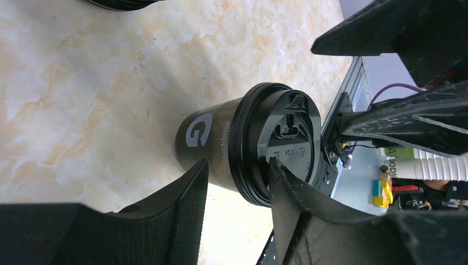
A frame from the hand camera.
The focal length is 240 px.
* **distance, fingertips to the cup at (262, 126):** 3 cm
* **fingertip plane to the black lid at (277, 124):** 2 cm
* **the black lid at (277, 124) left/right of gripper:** right
